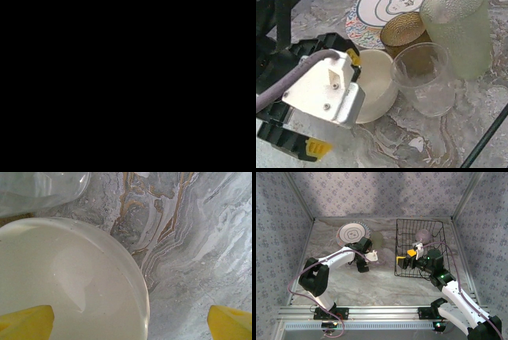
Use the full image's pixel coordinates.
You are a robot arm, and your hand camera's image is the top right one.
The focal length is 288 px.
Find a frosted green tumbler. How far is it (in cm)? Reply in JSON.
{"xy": [457, 28], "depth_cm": 32.5}
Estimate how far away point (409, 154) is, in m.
0.36
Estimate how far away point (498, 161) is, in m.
0.31
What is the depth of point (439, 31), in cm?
33.6
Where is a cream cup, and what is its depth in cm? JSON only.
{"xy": [379, 84], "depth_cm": 46.0}
